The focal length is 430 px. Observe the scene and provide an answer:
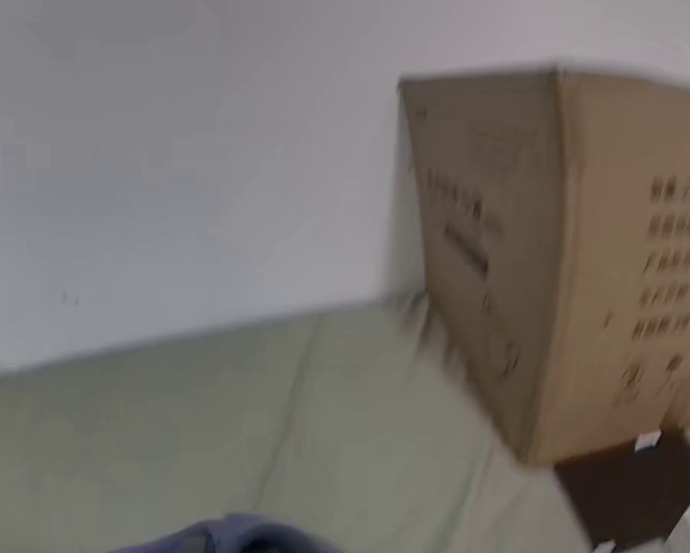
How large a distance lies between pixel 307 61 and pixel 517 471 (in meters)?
0.85

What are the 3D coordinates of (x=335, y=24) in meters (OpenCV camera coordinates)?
(0.014, -0.541, 0.855)

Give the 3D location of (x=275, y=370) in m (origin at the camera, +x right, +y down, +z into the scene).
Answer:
(-0.136, 0.187, 0.843)

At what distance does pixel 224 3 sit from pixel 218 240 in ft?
1.80

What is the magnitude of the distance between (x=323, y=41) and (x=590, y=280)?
28.12 inches

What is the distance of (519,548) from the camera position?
0.44 m

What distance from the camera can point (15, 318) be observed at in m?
0.98

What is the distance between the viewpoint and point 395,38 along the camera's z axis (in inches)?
34.73

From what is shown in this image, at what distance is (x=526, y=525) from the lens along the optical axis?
0.46 meters

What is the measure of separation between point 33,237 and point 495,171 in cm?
104.6

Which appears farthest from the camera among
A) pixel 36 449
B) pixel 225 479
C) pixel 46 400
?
pixel 46 400

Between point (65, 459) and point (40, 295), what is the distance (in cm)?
54.7

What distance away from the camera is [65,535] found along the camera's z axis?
47.0 cm

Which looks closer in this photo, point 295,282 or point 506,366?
point 506,366

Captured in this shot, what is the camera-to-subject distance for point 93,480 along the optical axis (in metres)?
0.58

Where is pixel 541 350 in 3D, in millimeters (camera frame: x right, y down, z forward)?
(244, 78, 502)

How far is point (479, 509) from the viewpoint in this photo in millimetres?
496

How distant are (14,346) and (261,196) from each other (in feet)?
2.84

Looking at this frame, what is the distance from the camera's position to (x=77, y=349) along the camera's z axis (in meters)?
1.04

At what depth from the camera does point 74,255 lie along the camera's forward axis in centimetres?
94.9

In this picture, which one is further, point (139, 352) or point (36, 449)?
point (139, 352)

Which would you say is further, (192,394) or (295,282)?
(295,282)

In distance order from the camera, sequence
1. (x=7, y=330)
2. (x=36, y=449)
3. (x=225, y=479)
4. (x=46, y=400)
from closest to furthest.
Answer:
(x=225, y=479), (x=36, y=449), (x=46, y=400), (x=7, y=330)
